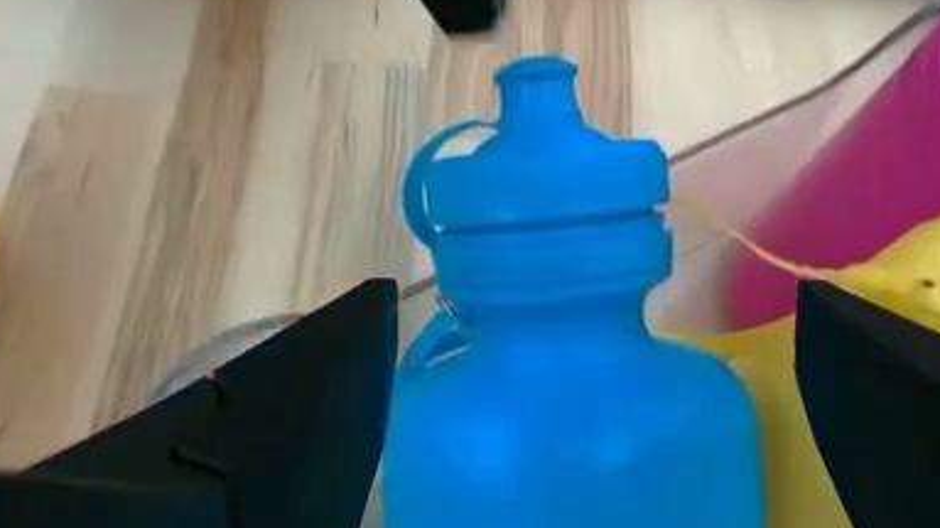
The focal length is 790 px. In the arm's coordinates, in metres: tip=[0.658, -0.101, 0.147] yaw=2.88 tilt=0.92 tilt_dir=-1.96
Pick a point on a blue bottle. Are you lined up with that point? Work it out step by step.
Blue bottle: pixel (570, 418)
Going straight down, the gripper lands at: (561, 364)
Error right in the picture ≈ 0.001 m
Error up in the picture ≈ -0.009 m
Picture right, in the arm's axes = (cos(yaw), sin(yaw)) = (cos(2.88), sin(2.88)) = (-0.966, 0.259)
Picture up, in the arm's axes = (-sin(yaw), cos(yaw)) = (-0.259, -0.966)
Move = error right × picture right + error up × picture up = 0.001 × (-0.966, 0.259) + (-0.009) × (-0.259, -0.966) = (0.001, 0.009) m
Goal = tip + move = (0.658, -0.101) + (0.001, 0.009) = (0.659, -0.092) m
Length of the move = √(0.001² + 0.009²) = 0.009 m
Lined up (within 0.02 m)? 0.009 < 0.02, so yes
